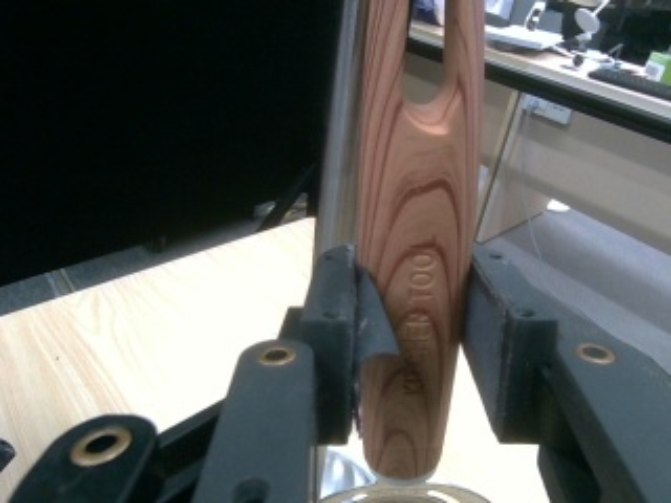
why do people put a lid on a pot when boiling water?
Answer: so it heats up faster
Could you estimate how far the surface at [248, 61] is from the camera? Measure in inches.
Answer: 48.5 inches
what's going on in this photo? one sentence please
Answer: a dark gripper is holding a wood-grained handle upright over a light wooden table, with desks and office stuff in the background.
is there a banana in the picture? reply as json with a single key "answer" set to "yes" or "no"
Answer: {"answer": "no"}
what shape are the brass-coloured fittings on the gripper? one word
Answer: round
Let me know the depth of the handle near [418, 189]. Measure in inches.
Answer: 3.3 inches
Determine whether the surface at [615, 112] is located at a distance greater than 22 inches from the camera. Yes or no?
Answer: yes
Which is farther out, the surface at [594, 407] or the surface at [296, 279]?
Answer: the surface at [296, 279]
